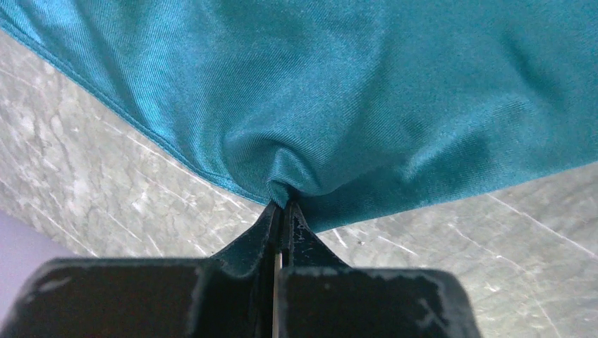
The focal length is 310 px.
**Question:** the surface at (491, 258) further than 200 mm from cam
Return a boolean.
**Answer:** False

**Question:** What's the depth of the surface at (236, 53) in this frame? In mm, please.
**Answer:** 110 mm

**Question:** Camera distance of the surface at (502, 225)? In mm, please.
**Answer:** 122 mm

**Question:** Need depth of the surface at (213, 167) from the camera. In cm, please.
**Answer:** 14.3 cm

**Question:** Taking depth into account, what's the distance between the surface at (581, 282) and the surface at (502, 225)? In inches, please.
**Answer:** 1.7 in

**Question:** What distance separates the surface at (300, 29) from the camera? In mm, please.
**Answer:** 99 mm

